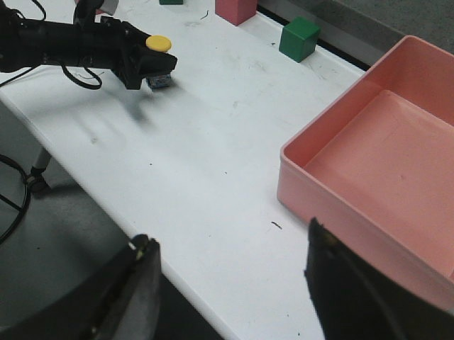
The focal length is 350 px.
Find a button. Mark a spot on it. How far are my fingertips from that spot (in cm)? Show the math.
Where the fingertips would meet: pixel (233, 257), depth ≈ 11.7 cm
Button: pixel (157, 42), depth ≈ 52.2 cm
Ahead = object depth − fingertip depth = 52.2 − 11.7 = 40.5 cm
Right of the fingertips ≈ -10.4 cm
Down from the fingertips ≈ -20.9 cm
Total distance = √(ahead² + right² + down²) = √(40.5² + (-10.4)² + (-20.9)²) = 46.7 cm
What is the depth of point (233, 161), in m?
0.503
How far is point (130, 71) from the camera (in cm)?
49.2
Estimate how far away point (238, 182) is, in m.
0.484
